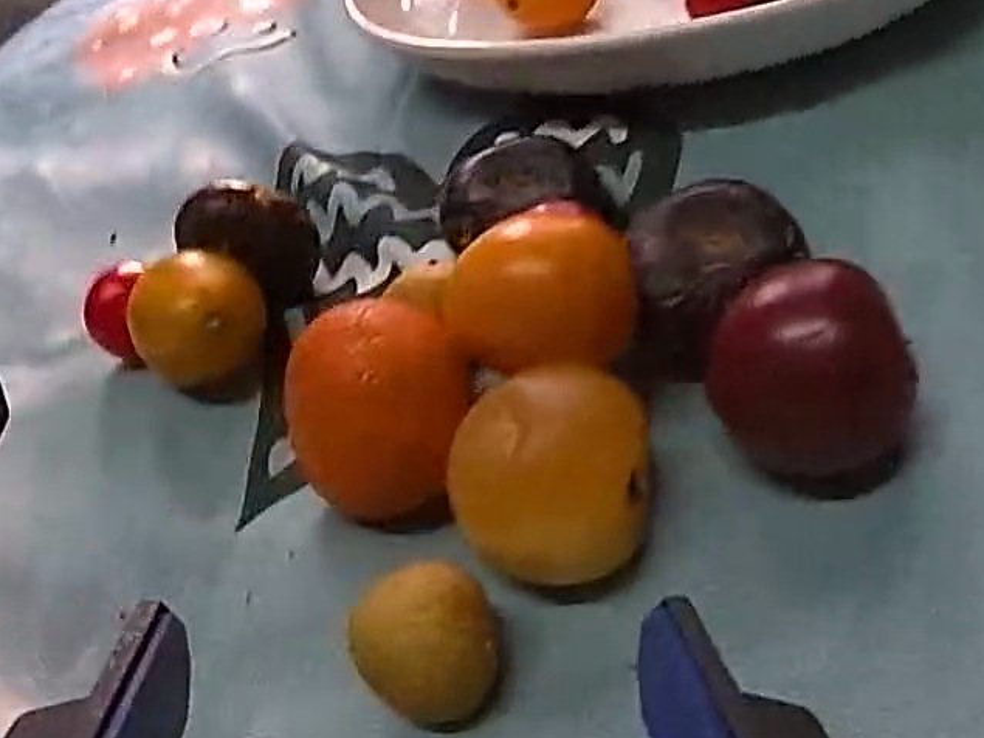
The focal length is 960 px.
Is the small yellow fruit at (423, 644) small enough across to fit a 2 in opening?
yes
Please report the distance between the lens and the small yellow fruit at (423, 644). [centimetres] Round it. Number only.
15
